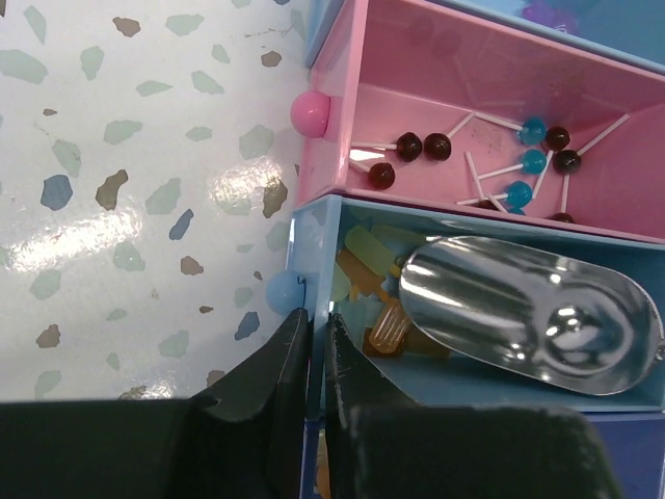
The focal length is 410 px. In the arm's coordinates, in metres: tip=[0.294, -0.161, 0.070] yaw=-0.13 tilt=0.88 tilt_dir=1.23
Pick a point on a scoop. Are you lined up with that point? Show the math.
Scoop: at (566, 322)
Where the gripper would land if lowered straight down: (293, 302)
Error right in the picture ≈ 0.112 m
Error up in the picture ≈ -0.006 m
Picture right, in the arm's axes = (cos(yaw), sin(yaw)) = (cos(-0.13), sin(-0.13)) = (0.992, -0.130)
Picture up, in the arm's axes = (-sin(yaw), cos(yaw)) = (0.130, 0.992)
Move = error right × picture right + error up × picture up = 0.112 × (0.992, -0.130) + (-0.006) × (0.130, 0.992) = (0.110, -0.021) m
Goal = tip + move = (0.294, -0.161) + (0.110, -0.021) = (0.404, -0.182) m
Distance to move = √(0.110² + (-0.021)²) = 0.112 m
Lined up (within 0.02 m)? 0.112 ≥ 0.02, so no
